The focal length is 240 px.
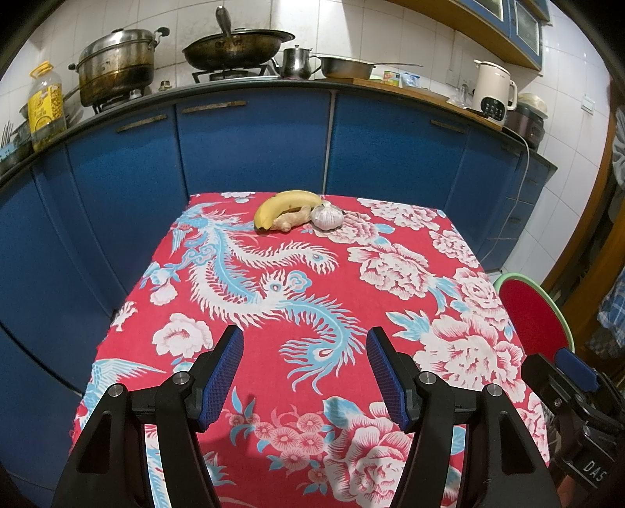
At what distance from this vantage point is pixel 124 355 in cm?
20.4

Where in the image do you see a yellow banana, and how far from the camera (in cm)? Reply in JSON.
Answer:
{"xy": [287, 205], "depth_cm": 41.8}

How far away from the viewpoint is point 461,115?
51.4 cm

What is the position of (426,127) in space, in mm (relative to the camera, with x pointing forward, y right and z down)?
(546, 344, -403)

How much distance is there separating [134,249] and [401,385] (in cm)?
82.3

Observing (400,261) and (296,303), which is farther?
(400,261)

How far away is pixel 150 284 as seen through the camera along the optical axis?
0.941 ft

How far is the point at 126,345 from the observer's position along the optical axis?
0.700 ft

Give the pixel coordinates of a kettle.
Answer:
(494, 88)

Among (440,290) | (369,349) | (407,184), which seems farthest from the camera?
(407,184)

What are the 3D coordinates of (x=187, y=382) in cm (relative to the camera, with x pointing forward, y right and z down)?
(7.0, -4.2, 4.1)

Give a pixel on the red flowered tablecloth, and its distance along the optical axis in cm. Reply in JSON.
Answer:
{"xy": [274, 313], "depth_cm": 27.2}

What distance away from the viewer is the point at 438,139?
0.58 m

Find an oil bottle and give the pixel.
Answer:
(45,106)

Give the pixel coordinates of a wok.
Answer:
[238, 45]

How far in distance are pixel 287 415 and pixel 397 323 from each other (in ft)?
0.54

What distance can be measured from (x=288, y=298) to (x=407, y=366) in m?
0.22

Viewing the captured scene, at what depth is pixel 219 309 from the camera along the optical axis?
0.881 feet

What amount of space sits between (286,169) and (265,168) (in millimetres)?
57

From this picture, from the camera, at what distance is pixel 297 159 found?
0.57 metres

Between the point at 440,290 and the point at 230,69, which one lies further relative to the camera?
the point at 230,69

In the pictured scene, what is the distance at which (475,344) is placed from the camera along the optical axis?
9.61 inches

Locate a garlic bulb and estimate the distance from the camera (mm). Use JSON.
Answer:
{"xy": [327, 217], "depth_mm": 381}
